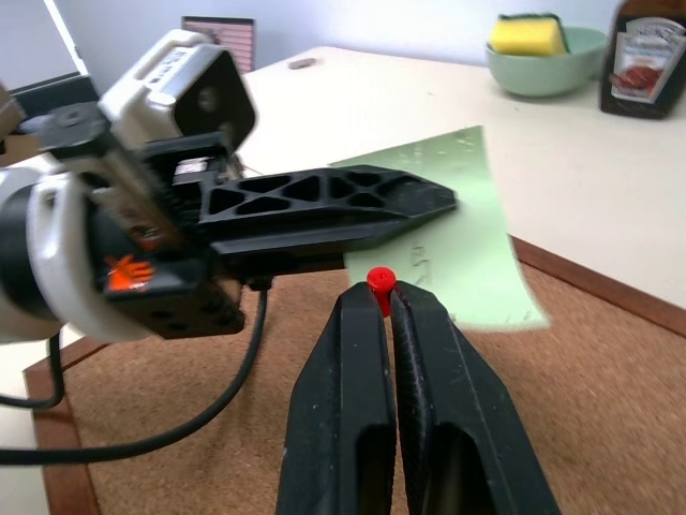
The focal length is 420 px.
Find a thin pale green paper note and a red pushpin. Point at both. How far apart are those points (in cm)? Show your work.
Thin pale green paper note: at (458, 256), depth ≈ 13.0 cm
Red pushpin: at (379, 278), depth ≈ 10.3 cm
Offset in the image plane ≈ 2.7 cm
Depth offset = 13.0 - 10.3 = 2.7 cm
Distance = √(offset in the image plane² + depth offset²) = √(2.7² + 2.7²) = 3.8 cm
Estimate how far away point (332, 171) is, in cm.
13.7
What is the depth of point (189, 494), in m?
0.185
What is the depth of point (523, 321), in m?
0.116
